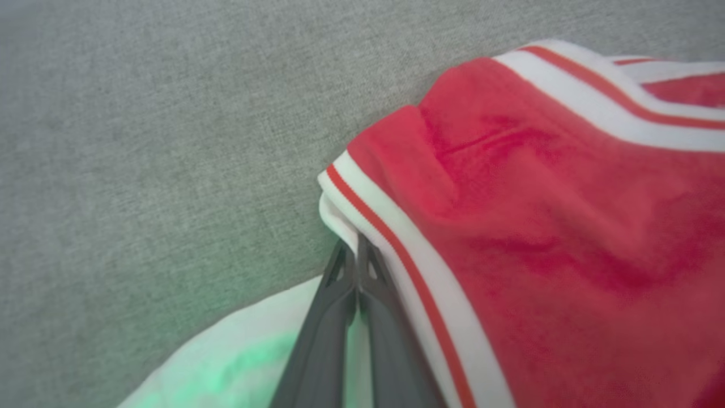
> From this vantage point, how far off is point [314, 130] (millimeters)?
111 millimeters
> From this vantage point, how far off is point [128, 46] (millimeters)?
116 millimeters
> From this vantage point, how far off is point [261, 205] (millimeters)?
106 millimeters
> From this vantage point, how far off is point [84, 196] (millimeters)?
104 millimeters
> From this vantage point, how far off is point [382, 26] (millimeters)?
117 millimeters
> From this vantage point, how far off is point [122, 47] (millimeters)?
116 millimeters
